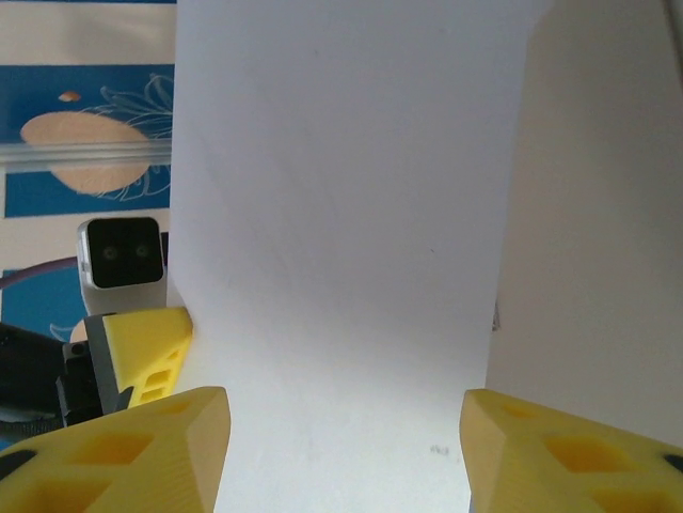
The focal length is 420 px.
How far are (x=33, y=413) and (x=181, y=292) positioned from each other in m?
0.17

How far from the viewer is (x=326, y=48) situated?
0.13 metres

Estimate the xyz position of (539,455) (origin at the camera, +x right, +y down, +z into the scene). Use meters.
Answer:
(0.030, 0.030, 0.063)

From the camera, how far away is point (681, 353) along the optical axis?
19.8cm

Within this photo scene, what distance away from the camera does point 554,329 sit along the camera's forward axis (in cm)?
29.2

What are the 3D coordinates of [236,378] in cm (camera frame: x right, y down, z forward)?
(-4.2, 5.0, 17.2)

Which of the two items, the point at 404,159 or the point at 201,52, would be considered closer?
the point at 404,159

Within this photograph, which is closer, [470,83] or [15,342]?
[470,83]

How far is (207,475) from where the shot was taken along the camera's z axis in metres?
0.08

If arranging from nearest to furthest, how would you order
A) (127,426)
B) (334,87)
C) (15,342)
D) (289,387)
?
(127,426) → (334,87) → (289,387) → (15,342)

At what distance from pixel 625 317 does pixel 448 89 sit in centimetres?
18.9

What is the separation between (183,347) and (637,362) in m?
0.23

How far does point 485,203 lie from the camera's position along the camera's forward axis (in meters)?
0.12

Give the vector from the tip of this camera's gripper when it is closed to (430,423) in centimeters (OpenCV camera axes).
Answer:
(2.6, 1.7, 3.3)

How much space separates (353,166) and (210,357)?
0.345 ft

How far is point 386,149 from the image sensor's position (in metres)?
0.13

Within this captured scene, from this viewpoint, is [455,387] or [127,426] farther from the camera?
[455,387]

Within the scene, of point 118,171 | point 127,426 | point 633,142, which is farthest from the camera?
point 118,171

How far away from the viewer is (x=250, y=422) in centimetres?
17.0

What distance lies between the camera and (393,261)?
130mm

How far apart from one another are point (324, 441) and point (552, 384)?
21.8cm

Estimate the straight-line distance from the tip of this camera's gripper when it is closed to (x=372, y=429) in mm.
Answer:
50

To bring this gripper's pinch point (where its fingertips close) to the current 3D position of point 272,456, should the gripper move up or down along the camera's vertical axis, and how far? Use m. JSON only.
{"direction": "down", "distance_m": 0.045}

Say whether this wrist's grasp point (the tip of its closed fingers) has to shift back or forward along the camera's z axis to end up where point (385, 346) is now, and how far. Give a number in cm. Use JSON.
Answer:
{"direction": "forward", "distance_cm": 3.9}

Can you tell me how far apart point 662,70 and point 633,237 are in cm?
8.2

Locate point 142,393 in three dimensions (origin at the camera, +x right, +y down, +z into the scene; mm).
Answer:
(-88, 62, 187)

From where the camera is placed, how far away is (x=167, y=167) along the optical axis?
2.969ft
